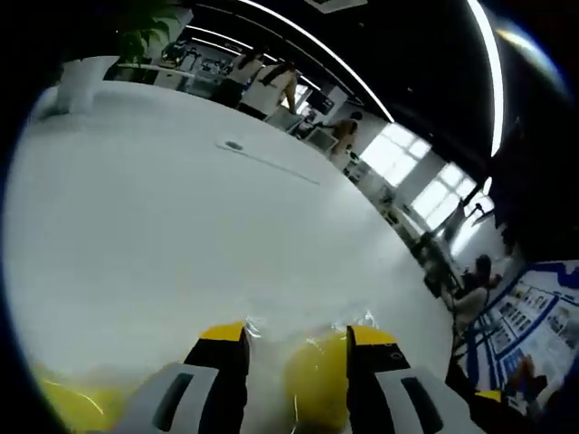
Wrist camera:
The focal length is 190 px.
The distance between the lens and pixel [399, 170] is 430.1 cm.
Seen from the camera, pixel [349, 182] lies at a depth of 91.4 cm.
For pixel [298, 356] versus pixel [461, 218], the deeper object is pixel [461, 218].
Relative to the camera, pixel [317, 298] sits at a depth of 19.4 cm.
